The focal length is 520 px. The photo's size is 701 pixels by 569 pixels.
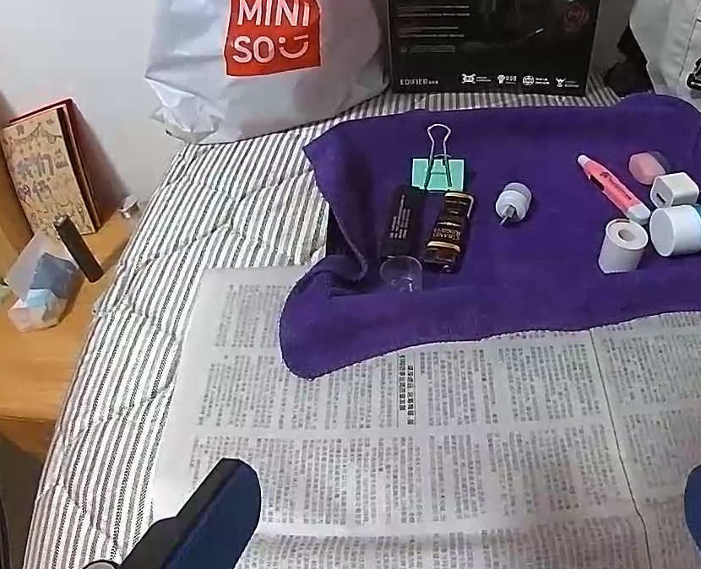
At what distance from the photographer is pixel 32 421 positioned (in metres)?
0.558

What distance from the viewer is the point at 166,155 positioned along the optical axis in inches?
29.14

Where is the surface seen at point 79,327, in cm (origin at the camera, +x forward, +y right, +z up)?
(63.3, -37.1, -5.1)

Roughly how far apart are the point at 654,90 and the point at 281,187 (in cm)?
42.5

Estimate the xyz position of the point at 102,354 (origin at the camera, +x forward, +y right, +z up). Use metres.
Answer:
(0.362, -0.192, -0.048)

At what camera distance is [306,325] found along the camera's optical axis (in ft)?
1.012

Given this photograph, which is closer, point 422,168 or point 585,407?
point 585,407

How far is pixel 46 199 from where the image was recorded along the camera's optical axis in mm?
743

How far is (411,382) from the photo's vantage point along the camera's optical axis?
0.304 meters

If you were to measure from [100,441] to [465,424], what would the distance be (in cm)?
24.1

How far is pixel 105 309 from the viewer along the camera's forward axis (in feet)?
1.298

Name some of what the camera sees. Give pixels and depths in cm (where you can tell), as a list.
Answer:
- pink eraser [648,164]: 37.4 cm
- dark gold-lettered bottle [449,234]: 36.0 cm
- small white plug [513,202]: 35.8 cm
- green binder clip [441,170]: 40.2 cm
- white Miniso bag [245,10]: 40.6 cm
- clear cap [401,276]

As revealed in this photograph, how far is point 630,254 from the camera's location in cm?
30.2

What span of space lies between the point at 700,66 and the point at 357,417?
16.51 inches

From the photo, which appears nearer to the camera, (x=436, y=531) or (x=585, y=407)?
(x=436, y=531)

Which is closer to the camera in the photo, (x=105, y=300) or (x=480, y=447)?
(x=480, y=447)

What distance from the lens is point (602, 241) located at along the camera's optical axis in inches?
13.62

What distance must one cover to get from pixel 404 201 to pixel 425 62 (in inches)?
8.05
